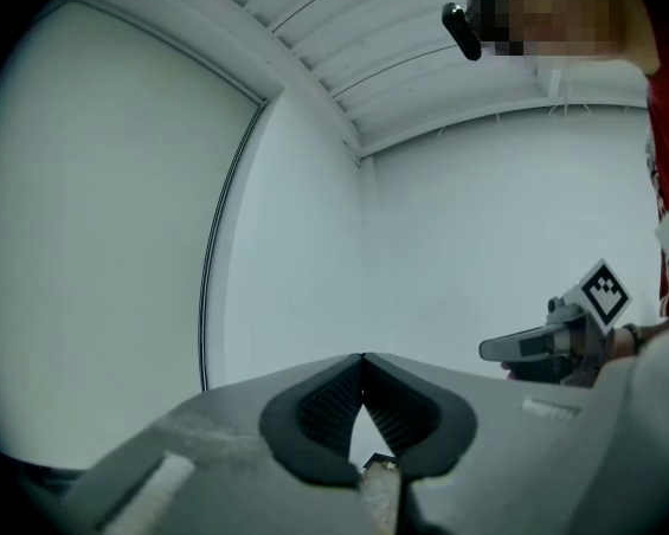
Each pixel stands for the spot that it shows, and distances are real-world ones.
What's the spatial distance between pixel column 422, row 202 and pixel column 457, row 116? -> Around 0.750 m
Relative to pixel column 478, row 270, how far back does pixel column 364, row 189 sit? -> Around 0.487 m
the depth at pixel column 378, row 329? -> Around 1.156 m
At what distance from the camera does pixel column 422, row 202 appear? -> Around 1.098 m
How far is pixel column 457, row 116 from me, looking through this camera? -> Around 0.869 m
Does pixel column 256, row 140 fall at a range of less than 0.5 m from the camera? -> No
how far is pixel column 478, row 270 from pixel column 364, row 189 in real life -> Around 1.014 m
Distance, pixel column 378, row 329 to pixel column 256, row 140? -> Around 1.285 m
